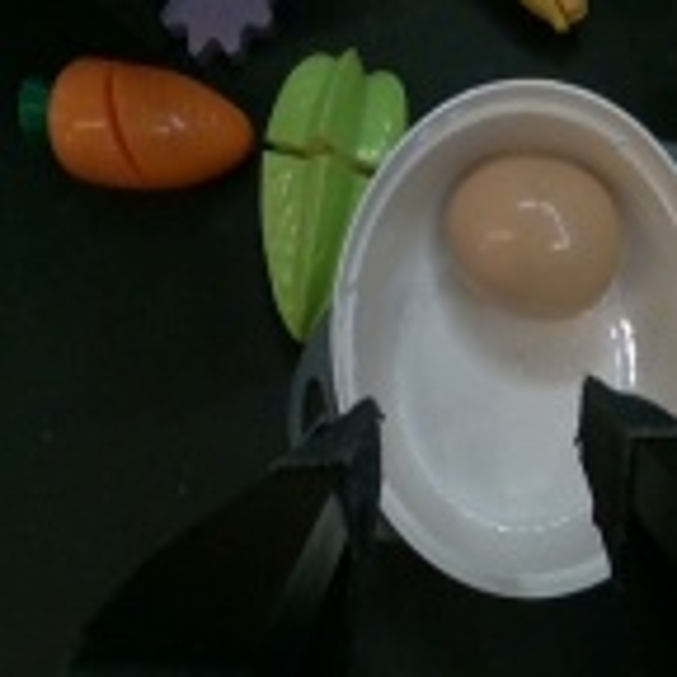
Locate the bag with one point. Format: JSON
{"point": null}

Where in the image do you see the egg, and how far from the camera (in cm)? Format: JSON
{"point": [528, 218], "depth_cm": 22.7}

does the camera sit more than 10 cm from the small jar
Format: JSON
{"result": null}

